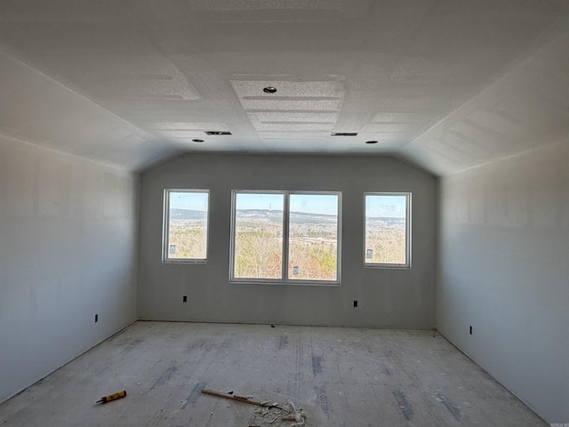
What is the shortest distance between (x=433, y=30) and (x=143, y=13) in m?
1.48

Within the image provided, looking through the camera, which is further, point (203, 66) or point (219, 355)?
point (219, 355)

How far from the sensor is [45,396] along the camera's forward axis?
3.00 meters

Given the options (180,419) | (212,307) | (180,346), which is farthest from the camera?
(212,307)

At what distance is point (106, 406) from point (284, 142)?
346 cm

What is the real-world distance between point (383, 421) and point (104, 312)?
12.1ft

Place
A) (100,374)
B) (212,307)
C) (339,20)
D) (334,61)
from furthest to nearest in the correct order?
(212,307) > (100,374) > (334,61) > (339,20)

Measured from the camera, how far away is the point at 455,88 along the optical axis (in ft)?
8.15

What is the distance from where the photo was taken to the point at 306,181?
5.37 m

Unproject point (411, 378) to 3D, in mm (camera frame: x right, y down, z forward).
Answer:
(1338, 1741, 3520)

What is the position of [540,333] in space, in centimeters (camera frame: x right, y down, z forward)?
(220, 102, 285)

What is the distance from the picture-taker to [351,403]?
3004mm

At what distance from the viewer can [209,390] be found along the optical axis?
10.3 ft

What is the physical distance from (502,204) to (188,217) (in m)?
4.36

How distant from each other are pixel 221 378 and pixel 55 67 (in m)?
3.07

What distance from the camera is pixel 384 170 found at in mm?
5305

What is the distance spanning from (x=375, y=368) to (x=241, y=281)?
2.45 m

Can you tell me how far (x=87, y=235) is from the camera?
4082 mm

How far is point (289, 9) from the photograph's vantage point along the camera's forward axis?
160 cm

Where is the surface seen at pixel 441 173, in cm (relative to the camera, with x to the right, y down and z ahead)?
(234, -59, 498)

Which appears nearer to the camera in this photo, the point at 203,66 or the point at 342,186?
the point at 203,66

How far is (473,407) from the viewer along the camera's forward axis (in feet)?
9.71

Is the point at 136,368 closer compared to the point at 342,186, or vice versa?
the point at 136,368
